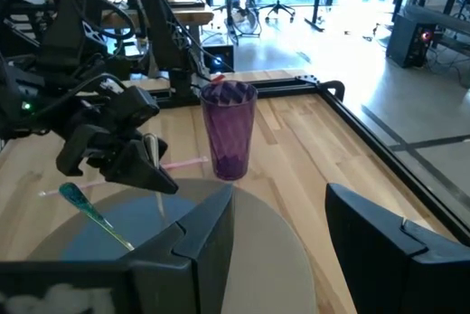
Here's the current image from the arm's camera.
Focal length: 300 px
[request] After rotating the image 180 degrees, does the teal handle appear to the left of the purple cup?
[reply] no
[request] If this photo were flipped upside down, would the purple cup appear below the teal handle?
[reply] yes
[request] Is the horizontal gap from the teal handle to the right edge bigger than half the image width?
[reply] yes
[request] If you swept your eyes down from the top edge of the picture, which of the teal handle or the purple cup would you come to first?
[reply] the purple cup
